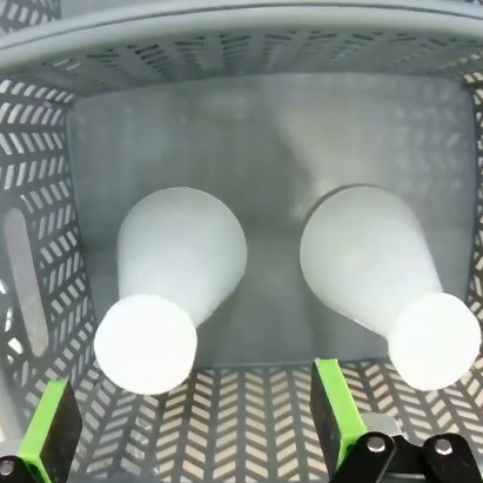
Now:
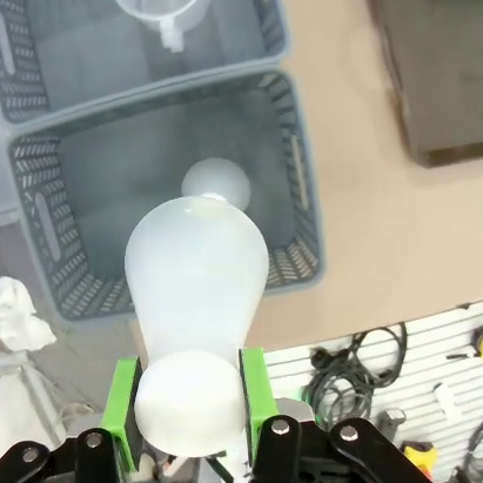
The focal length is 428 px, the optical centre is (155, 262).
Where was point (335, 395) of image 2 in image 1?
out of view
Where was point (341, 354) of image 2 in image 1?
hidden
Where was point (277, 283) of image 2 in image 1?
hidden
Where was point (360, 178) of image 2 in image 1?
out of view
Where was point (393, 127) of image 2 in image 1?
out of view
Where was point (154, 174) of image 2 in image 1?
[245, 196]
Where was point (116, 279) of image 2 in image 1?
hidden
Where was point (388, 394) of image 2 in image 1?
out of view
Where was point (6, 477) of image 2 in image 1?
on the gripper
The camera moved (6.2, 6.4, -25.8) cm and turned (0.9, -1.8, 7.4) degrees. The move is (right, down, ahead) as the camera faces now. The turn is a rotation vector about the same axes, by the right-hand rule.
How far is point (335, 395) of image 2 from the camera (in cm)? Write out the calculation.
In image 1: out of view, so can't triangulate
Estimated depth ≈ 73.7 cm
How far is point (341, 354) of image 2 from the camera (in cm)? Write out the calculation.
In image 1: hidden, so can't triangulate
Estimated depth ≈ 69.8 cm
